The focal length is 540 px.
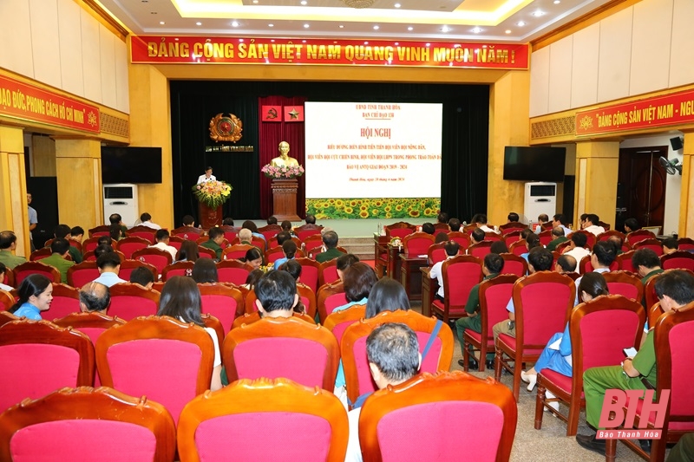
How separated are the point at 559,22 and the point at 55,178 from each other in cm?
955

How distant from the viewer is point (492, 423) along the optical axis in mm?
1507

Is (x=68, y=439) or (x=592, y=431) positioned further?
(x=592, y=431)

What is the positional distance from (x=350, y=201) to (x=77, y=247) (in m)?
7.64

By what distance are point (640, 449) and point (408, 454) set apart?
182 cm

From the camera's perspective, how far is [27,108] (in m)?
6.70

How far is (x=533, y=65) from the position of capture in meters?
11.5

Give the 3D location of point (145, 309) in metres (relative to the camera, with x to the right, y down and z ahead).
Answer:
(-1.27, 0.50, 3.38)

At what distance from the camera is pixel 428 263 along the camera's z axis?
6.04 metres

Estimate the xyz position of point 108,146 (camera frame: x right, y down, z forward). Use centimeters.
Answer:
(-460, -163, 1041)

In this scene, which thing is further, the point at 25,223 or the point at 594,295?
the point at 25,223

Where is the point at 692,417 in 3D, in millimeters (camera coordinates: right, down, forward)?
(1615, 871, 2514)

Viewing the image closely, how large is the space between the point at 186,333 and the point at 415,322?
98 cm

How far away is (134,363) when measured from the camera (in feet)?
7.19

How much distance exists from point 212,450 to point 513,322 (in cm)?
271

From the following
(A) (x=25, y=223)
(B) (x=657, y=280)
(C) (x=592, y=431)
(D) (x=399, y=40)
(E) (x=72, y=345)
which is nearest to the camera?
(E) (x=72, y=345)

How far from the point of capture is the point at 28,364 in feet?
7.11

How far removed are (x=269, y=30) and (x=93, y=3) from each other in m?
3.16

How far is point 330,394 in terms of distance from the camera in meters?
1.42

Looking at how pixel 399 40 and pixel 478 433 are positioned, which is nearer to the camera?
pixel 478 433

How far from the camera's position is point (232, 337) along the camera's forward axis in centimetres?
223

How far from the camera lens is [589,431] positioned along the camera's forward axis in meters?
3.21

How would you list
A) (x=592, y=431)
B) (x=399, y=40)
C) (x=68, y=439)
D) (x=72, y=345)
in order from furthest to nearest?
(x=399, y=40)
(x=592, y=431)
(x=72, y=345)
(x=68, y=439)
